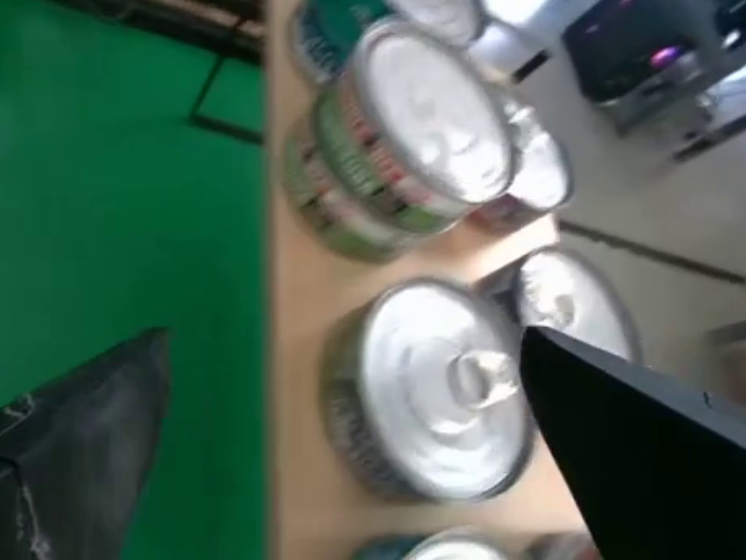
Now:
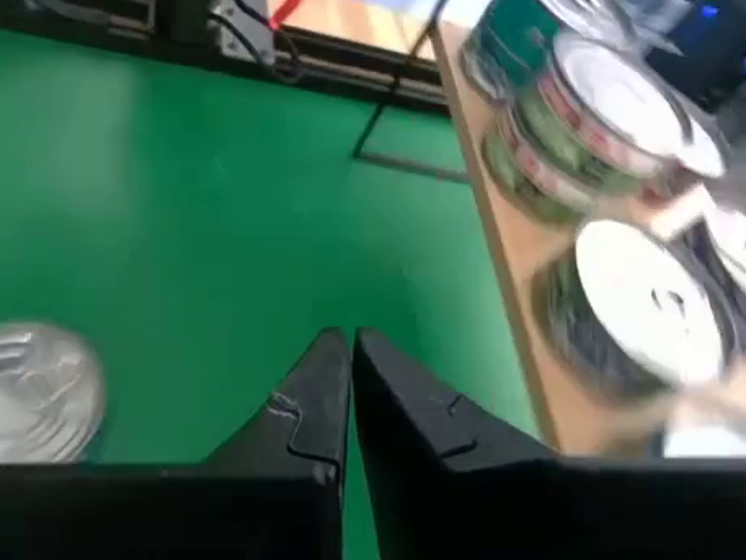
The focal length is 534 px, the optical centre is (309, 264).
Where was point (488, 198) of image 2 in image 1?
[275, 216]
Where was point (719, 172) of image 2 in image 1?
[559, 201]
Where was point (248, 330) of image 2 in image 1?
[0, 334]
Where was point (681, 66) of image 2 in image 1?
[596, 47]
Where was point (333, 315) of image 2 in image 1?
[121, 317]
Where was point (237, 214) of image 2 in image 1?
[14, 182]
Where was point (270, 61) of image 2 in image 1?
out of view
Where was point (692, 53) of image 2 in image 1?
[608, 36]
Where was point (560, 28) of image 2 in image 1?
[387, 8]
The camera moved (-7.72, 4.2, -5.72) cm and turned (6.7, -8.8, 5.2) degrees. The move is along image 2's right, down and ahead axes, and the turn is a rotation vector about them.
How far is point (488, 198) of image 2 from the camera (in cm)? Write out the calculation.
In image 1: (275, 216)
Lens distortion: small
Without the rotation = (275, 216) rotated by (-6.7, 8.8, -5.2) degrees = (356, 278)
Shift in x = 356 - 488 = -132 px
Pixels from centre = 356 - 309 = 47 px
Depth = (focal length * move right - pixels from centre * move ahead) / shift = (534 * (-7.72) - 47 * (-5.72)) / (-132) = (-4122.48 - (-268.84)) / (-132) = -3853.64 / (-132) = 29.2 cm
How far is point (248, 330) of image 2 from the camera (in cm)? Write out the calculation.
In image 1: (0, 334)
Lens distortion: small
Without the rotation = (0, 334) rotated by (-6.7, 8.8, -5.2) degrees = (105, 415)
Shift in x = 105 - 248 = -143 px
Pixels from centre = 105 - 309 = -204 px
Depth = (focal length * move right - pixels from centre * move ahead) / shift = (534 * (-7.72) - (-204) * (-5.72)) / (-143) = (-4122.48 - 1166.88) / (-143) = -5289.36 / (-143) = 37.0 cm
